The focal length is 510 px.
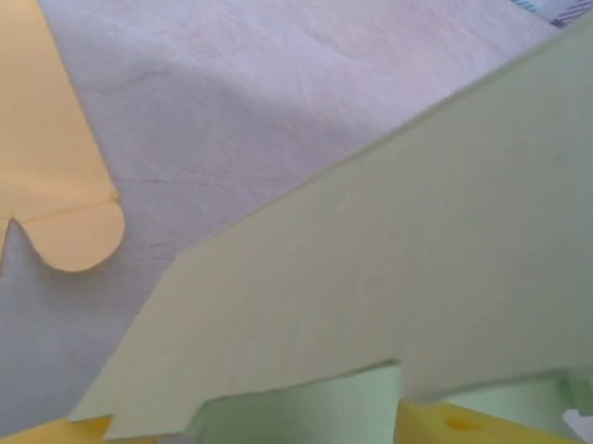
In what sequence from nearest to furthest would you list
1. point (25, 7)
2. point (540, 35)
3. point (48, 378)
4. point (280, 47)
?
point (48, 378) → point (25, 7) → point (280, 47) → point (540, 35)

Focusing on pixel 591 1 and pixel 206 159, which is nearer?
pixel 206 159

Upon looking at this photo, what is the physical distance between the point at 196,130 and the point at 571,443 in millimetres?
210

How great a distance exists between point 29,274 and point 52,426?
117 millimetres

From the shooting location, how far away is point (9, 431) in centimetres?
15.3

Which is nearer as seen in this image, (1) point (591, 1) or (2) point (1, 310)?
(2) point (1, 310)

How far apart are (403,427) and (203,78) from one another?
0.718ft

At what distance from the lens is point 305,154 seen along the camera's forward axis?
28.4 cm

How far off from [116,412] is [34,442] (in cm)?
1.3

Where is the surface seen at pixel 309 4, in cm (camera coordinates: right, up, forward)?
(0.9, 14.8, 35.1)

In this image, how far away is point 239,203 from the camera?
0.797 ft

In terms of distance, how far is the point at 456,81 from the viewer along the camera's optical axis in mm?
423

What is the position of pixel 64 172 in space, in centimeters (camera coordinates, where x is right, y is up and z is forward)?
(-9.3, 2.0, 20.0)

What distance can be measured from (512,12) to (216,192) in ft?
1.558

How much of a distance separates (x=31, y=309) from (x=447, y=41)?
0.397m

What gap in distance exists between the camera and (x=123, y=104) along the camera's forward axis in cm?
23.0

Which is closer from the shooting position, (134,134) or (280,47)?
(134,134)

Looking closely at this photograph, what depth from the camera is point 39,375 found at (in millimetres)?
164

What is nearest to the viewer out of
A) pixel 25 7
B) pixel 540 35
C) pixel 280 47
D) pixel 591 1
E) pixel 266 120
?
pixel 25 7

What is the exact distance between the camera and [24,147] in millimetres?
195

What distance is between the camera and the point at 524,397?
8.09 inches

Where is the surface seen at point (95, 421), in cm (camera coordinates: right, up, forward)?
(-3.2, -3.1, 7.8)

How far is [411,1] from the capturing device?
0.440 metres
